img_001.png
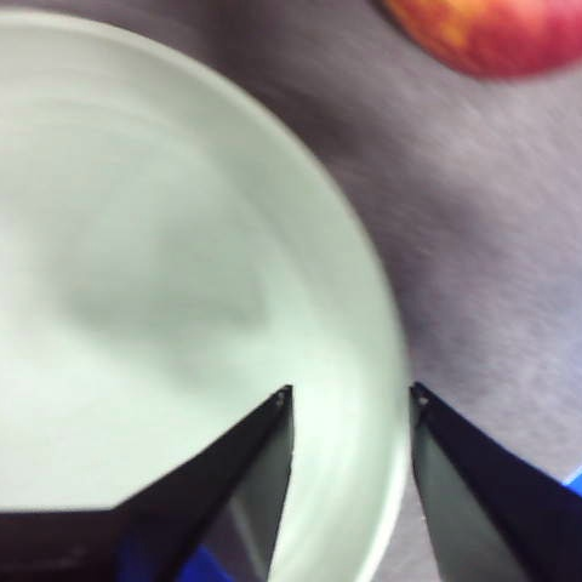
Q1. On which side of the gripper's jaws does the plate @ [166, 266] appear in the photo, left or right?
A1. Left

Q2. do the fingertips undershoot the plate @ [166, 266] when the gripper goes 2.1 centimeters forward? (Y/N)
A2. Y

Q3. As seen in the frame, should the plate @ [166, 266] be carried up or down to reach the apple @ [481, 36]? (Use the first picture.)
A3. Up

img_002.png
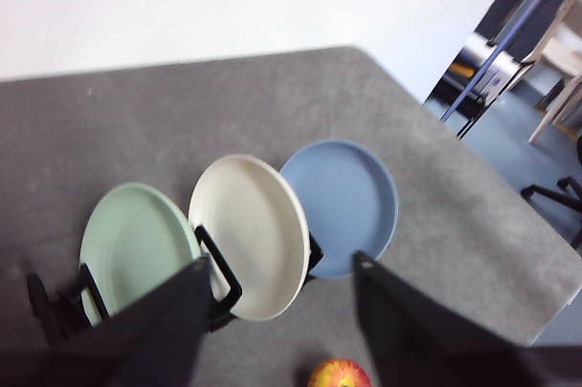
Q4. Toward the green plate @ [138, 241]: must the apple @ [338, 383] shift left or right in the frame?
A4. Left

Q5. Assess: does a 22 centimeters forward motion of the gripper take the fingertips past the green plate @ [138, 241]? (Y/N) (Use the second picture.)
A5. N

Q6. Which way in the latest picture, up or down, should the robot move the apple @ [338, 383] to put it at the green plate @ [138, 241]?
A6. Up

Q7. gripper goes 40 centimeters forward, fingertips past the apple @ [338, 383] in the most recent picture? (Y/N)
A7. Y

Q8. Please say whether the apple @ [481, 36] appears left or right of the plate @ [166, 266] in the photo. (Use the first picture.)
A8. Right

